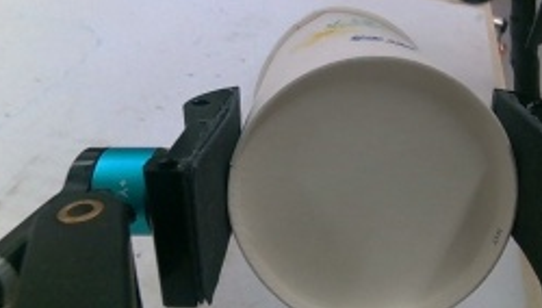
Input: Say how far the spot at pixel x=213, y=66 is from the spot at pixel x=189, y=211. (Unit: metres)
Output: 0.286
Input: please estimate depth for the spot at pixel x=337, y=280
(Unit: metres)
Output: 0.086
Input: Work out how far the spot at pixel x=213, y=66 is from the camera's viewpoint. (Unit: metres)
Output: 0.353
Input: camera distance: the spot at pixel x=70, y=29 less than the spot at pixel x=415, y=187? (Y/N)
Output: N
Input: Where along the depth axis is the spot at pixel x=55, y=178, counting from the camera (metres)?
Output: 0.264
